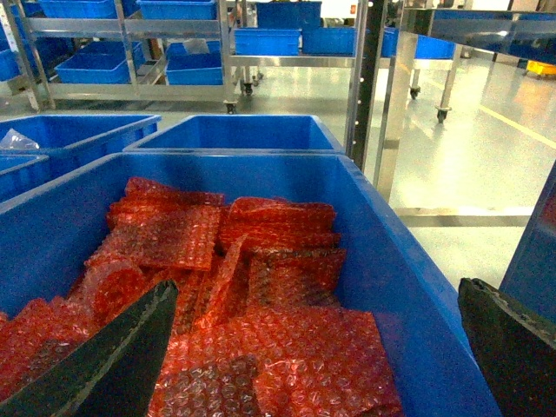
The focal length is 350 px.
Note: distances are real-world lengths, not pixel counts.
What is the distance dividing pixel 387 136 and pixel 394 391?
660mm

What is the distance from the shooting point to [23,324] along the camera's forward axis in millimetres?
241

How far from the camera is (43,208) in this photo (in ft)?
1.11

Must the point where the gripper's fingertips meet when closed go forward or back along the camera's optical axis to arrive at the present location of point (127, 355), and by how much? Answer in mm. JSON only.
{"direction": "back", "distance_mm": 31}

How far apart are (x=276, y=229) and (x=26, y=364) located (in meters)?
0.27

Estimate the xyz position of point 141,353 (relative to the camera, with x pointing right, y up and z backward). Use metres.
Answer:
(-0.032, -0.031, -0.077)

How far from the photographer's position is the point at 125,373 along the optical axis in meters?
0.07

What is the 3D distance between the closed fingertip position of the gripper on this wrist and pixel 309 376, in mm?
138

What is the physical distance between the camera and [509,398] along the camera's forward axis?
0.08 metres

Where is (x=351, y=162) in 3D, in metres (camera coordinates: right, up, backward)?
(0.094, 0.075, -0.485)

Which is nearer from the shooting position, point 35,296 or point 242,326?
point 242,326

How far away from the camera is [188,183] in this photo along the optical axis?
20.41 inches

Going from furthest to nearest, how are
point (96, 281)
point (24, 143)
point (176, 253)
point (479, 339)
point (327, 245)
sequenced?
point (24, 143)
point (327, 245)
point (176, 253)
point (96, 281)
point (479, 339)

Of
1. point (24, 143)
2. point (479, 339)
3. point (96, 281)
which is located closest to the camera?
point (479, 339)

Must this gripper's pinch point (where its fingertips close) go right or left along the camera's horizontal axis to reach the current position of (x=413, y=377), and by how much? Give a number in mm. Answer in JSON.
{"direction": "right", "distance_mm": 71}

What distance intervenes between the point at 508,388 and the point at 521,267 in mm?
174

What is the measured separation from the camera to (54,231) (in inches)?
13.90

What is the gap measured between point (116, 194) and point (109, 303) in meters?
0.21

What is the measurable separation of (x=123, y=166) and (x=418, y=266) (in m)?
0.44

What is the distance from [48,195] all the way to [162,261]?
0.13 m

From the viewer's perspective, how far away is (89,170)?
16.56 inches

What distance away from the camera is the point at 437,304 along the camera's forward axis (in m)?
0.19

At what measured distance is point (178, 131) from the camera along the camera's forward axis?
78.5cm

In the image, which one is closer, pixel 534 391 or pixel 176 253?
pixel 534 391

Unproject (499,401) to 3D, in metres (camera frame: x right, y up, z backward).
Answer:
(0.053, -0.046, -0.084)

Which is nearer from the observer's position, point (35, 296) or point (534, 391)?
point (534, 391)

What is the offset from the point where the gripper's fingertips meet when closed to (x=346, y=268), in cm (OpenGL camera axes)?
(6.6, -4.0, -31.7)
